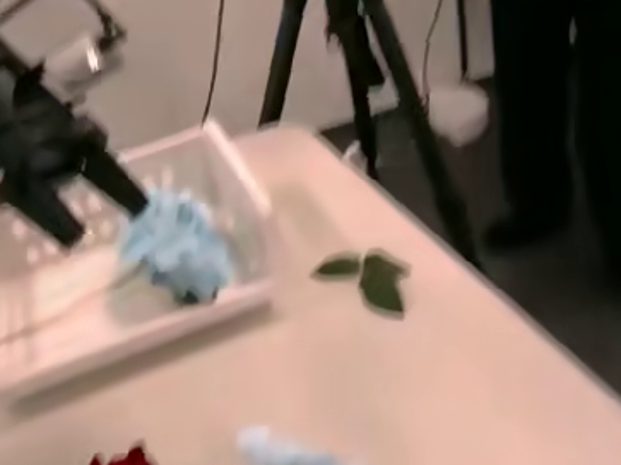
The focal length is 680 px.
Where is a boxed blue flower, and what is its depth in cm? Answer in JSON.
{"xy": [175, 245], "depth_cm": 73.2}
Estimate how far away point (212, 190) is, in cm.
92.2
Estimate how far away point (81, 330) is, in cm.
77.1
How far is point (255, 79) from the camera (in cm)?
243.2
